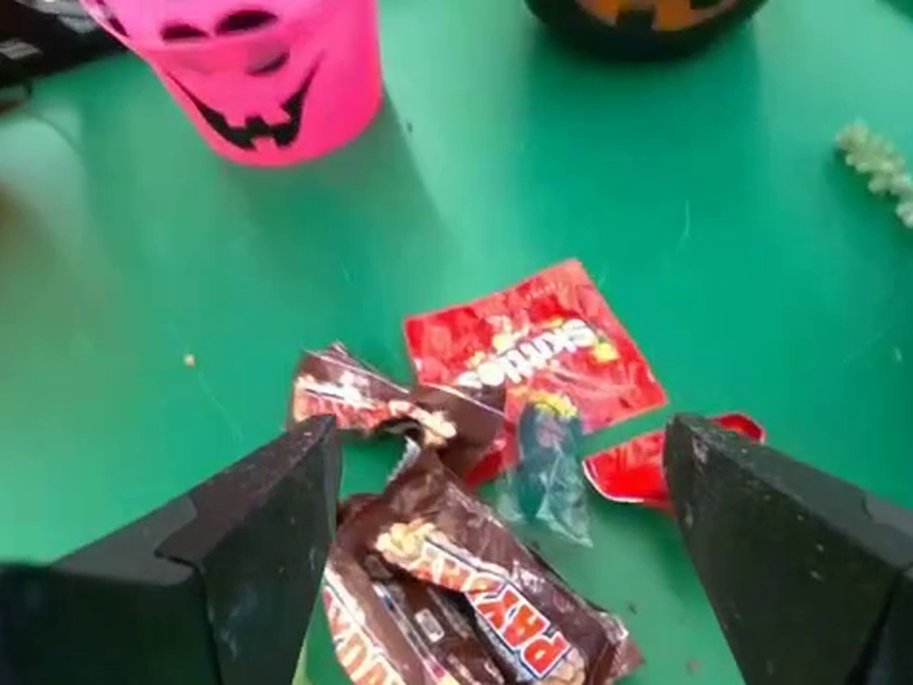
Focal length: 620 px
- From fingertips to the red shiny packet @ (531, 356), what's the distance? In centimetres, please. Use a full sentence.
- The red shiny packet @ (531, 356) is located 14.3 centimetres from the end effector's fingertips.
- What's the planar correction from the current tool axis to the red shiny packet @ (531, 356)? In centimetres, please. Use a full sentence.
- To line the gripper up with the red shiny packet @ (531, 356) in its own frame, it should move 2.5 centimetres to the right and 3.8 centimetres down.
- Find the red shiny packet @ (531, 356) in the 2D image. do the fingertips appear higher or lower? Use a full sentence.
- In the 2D image, the fingertips appear lower than the red shiny packet @ (531, 356).
